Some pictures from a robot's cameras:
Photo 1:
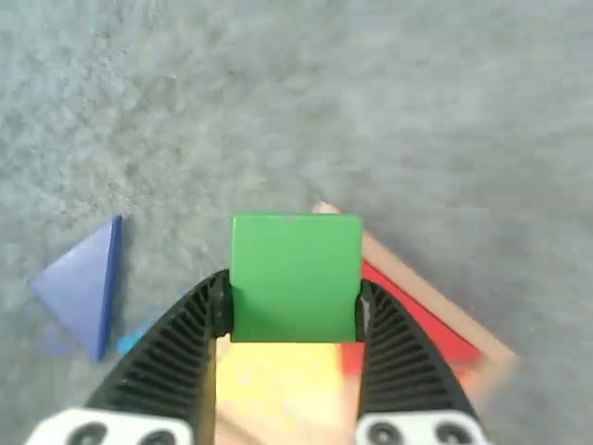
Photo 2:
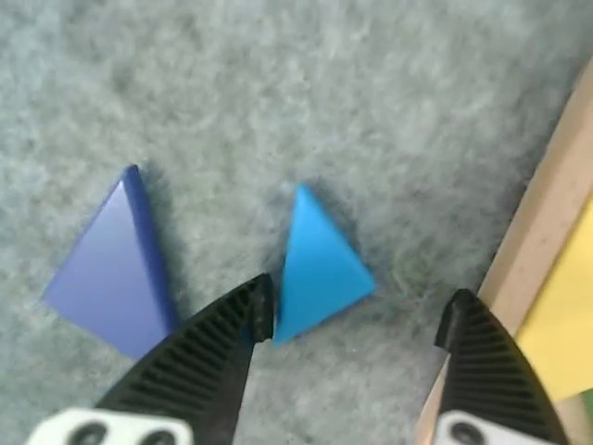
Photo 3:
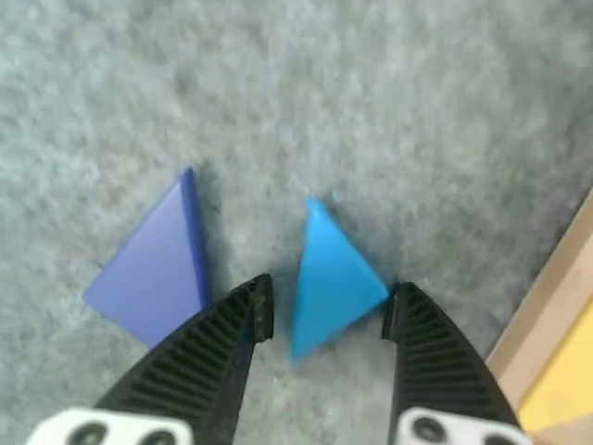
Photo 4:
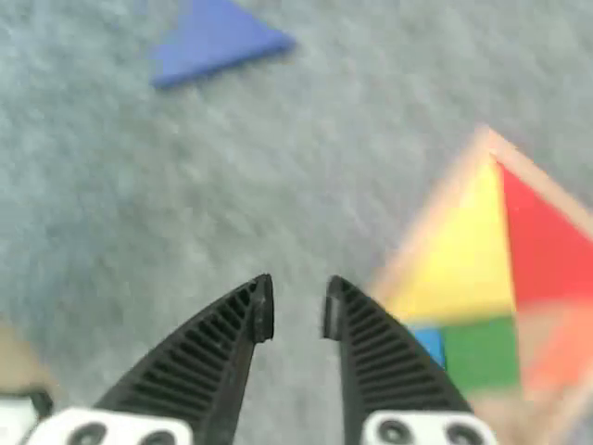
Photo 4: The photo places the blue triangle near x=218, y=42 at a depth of 8.3 inches.
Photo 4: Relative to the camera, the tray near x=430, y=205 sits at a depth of 8.6 inches.
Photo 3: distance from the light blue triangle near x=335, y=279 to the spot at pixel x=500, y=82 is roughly 2.8 inches
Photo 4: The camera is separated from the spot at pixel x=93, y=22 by 8.1 inches.
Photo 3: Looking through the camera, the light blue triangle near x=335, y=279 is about 4.9 inches away.
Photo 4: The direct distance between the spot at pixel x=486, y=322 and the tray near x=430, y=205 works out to 2.7 inches.
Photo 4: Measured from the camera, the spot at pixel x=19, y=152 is 7.9 inches away.
